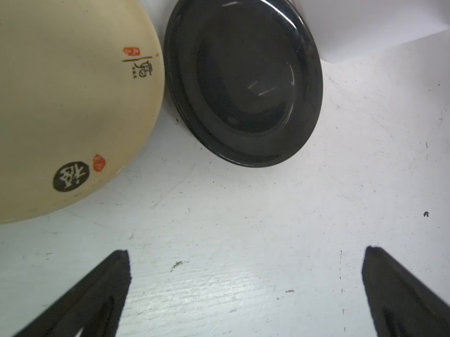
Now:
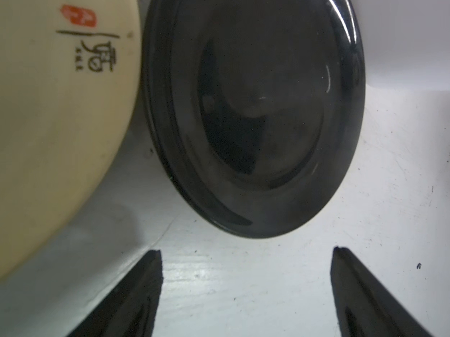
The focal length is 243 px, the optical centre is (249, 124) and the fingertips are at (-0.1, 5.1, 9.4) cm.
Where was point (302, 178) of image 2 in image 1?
[278, 127]
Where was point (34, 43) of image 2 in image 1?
[112, 69]
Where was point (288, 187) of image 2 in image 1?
[270, 132]
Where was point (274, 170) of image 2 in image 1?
[258, 126]
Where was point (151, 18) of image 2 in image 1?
[166, 44]
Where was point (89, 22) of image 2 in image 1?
[137, 53]
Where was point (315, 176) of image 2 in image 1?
[289, 128]
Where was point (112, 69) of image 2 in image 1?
[151, 74]
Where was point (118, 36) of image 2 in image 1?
[151, 56]
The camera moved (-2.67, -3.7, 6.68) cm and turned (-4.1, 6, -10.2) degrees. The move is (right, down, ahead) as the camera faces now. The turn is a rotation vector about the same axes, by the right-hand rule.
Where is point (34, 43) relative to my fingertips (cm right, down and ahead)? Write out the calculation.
Match in image 1: (112, 69)
Lens distortion: small
With the camera's turn undone = (112, 69) rotated by (4.1, -6, 10.2) degrees = (88, 18)
Shift in x = 88 - 34 = 54 px
Pixels from centre = 88 - 249 = -161 px
Depth = (focal length * move right - pixels from centre * move ahead) / shift = (243 * (-2.67) - (-161) * 6.68) / 54 = (-648.81 - (-1075.48)) / 54 = 426.67 / 54 = 7.9 cm
Right of the camera ≈ -7.0 cm
Down from the camera ≈ -2.5 cm
Offset = (right, down, depth) - fingertips = (-7.0, -2.5, 7.9) - (-0.1, 5.1, 9.4) = (-6.9, -7.6, -1.5) cm
Would closing now pinch that exact spot? no
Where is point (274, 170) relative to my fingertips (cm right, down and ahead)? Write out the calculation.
Match in image 1: (258, 126)
Lens distortion: small
With the camera's turn undone = (258, 126) rotated by (4.1, -6, 10.2) degrees = (234, 108)
Shift in y = 108 - 170 = -62 px
Pixels from centre = 108 - 124 = -16 px
Depth = (focal length * move down - pixels from centre * move ahead) / shift = (243 * (-3.7) - (-16) * 6.68) / (-62) = (-899.1 - (-106.88)) / (-62) = -792.22 / (-62) = 12.8 cm
Right of the camera ≈ 1.3 cm
Down from the camera ≈ 2.2 cm
Offset = (right, down, depth) - fingertips = (1.3, 2.2, 12.8) - (-0.1, 5.1, 9.4) = (1.4, -2.9, 3.4) cm
Would closing now pinch that exact spot? no
